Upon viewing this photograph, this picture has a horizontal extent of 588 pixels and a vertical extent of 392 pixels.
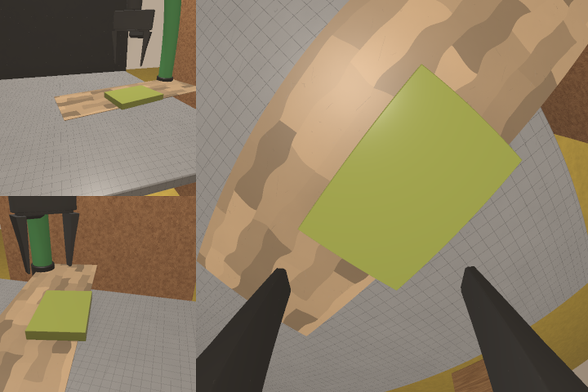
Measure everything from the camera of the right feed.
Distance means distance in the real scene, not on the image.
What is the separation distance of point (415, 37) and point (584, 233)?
1.177 ft

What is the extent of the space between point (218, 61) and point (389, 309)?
0.39 metres

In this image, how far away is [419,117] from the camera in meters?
0.20

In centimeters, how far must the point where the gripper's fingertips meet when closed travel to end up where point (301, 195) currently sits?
16.5

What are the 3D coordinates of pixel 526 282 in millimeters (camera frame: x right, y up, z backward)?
(209, -132, -316)

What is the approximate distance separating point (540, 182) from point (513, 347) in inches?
9.67

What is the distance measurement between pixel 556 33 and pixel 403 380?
2.098ft

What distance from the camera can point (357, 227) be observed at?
0.788 ft

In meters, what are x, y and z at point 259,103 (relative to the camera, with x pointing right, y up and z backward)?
(-0.139, 0.098, -0.216)

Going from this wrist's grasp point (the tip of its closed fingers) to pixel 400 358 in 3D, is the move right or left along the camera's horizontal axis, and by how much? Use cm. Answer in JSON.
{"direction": "right", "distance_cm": 2.8}

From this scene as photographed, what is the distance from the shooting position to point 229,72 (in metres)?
0.20

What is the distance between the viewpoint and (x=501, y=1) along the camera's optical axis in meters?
0.18

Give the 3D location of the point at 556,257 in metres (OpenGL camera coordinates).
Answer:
(0.252, -0.093, -0.302)

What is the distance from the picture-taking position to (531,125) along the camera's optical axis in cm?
23.3

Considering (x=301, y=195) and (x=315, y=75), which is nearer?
(x=315, y=75)

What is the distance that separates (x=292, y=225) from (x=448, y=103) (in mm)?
215

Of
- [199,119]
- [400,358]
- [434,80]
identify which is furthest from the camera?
[400,358]

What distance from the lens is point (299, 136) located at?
230mm

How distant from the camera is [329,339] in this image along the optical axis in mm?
349

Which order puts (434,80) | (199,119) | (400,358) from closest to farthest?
(434,80)
(199,119)
(400,358)

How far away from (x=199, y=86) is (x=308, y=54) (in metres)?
0.15

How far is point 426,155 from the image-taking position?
216 millimetres

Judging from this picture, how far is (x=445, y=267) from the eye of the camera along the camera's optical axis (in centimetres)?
29.6

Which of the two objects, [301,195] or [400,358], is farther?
[400,358]

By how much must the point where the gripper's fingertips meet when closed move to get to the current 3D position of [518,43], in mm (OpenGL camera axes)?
(145, 206, -75)
